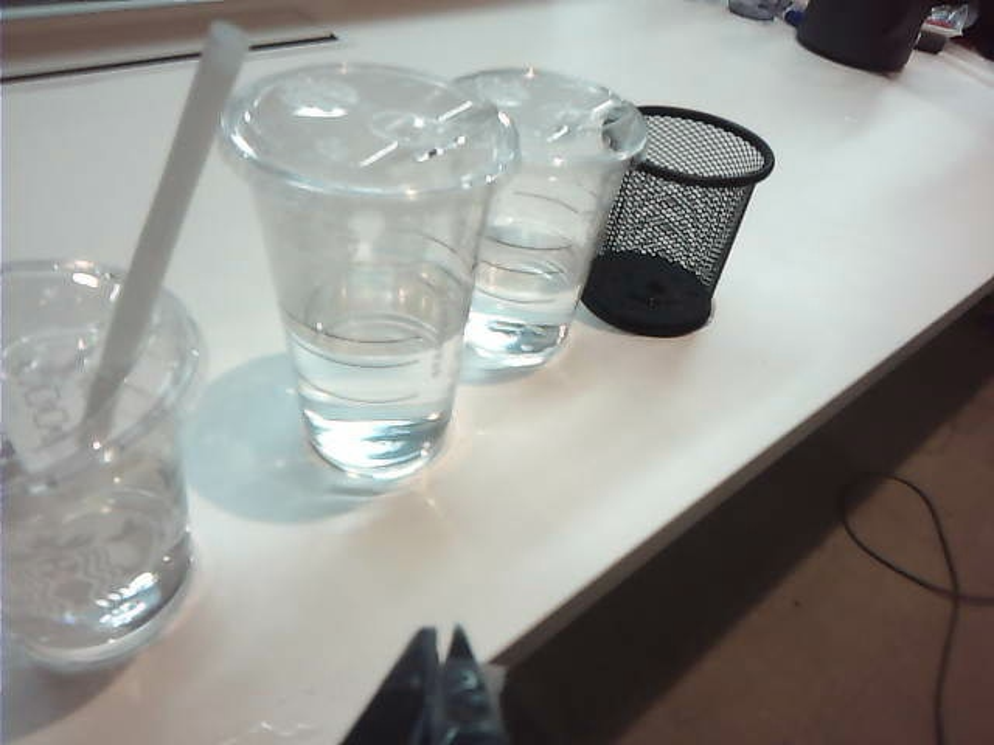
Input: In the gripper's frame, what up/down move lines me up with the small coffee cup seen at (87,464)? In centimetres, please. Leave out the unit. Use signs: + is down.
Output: 2.4
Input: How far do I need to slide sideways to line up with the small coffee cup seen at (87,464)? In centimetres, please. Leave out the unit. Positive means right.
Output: -9.4
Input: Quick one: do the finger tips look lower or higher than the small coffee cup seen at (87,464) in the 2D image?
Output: lower
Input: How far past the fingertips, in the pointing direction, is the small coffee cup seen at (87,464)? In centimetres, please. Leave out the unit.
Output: 7.5
